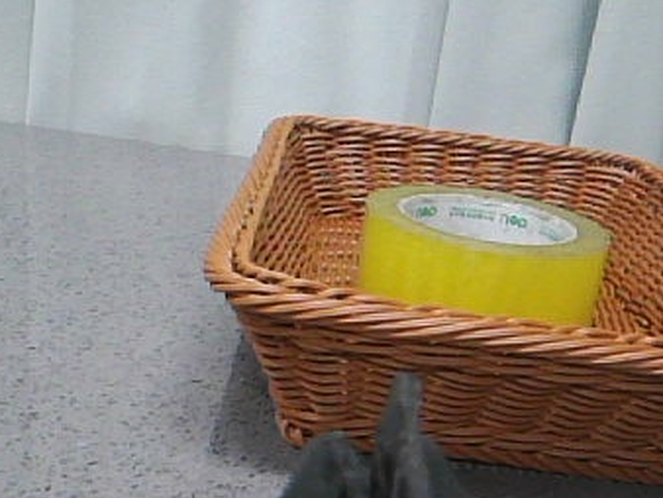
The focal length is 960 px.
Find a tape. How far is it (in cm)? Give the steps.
Pixel: (487, 251)
Edges: (364, 234), (602, 269)
Apparent size = √((602 - 364)² + (269 - 234)²) = 241 px
True size ≈ 10.3 cm
Depth = focal length × true size / apparent size = 960 × 10.3 / 241 = 41.0 cm
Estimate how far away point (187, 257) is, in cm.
52.5
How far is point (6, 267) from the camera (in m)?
0.473
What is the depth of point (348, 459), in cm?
10.5
